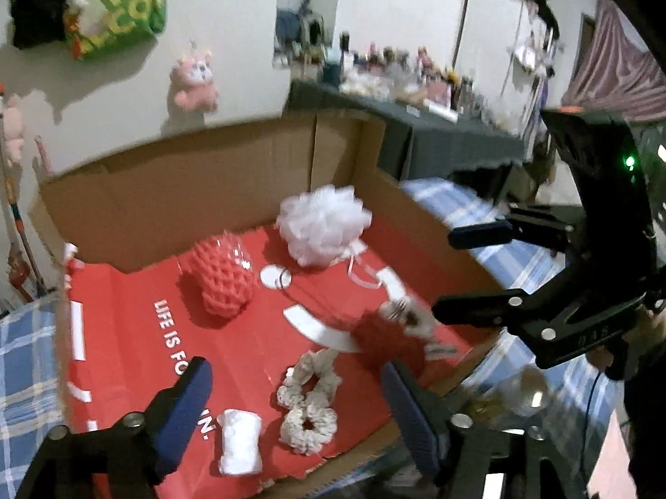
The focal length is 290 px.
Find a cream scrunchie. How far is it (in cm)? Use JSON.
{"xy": [310, 400], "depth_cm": 19.0}
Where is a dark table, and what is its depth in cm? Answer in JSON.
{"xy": [437, 127], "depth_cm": 71.1}
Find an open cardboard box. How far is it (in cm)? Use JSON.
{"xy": [187, 210], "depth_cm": 26.9}
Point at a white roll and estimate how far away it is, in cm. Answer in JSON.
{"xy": [241, 441], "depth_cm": 16.7}
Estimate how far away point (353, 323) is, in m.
0.261
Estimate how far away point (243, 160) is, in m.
0.260
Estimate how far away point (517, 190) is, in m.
1.783
